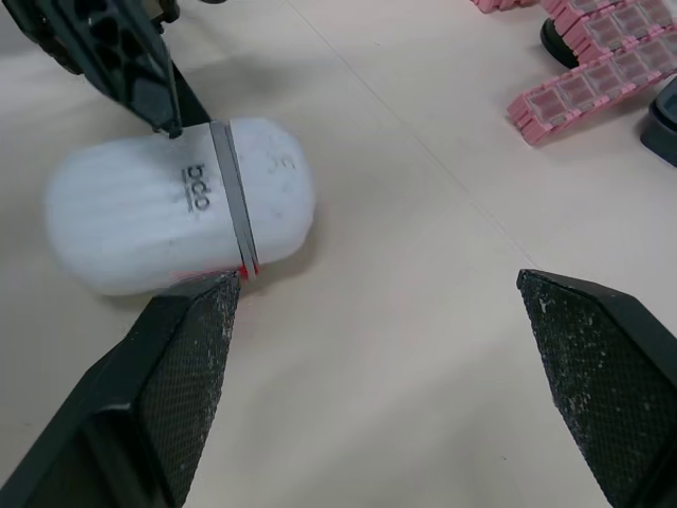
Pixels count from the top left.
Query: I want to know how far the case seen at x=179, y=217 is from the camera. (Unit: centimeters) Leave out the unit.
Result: 16
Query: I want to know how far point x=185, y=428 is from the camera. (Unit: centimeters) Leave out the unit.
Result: 7
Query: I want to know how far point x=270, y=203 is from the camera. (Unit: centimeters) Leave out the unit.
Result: 17
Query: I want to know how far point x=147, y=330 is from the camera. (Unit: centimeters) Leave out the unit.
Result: 7
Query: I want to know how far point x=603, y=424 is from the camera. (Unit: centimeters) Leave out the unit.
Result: 7
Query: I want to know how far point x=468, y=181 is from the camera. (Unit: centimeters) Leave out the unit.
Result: 25
